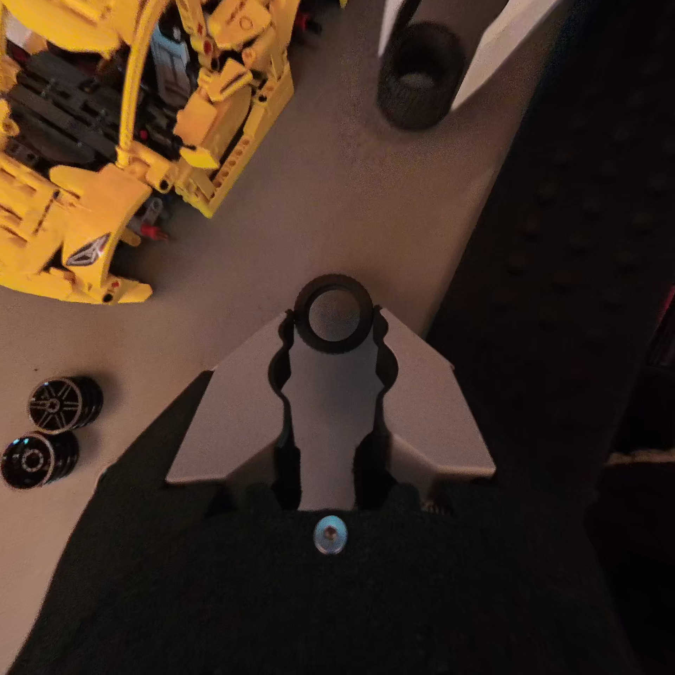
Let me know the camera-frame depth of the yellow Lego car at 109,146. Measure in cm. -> ~13.7 cm.
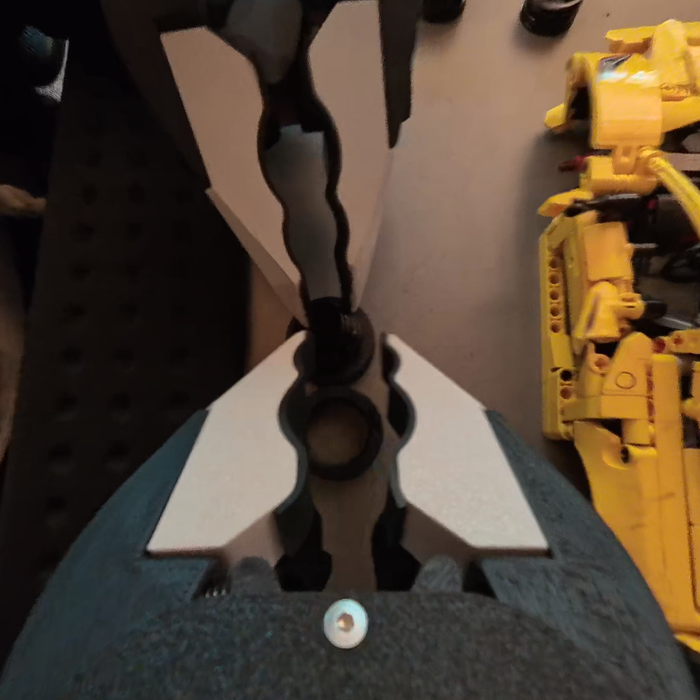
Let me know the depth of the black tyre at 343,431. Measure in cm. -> ~17.2 cm.
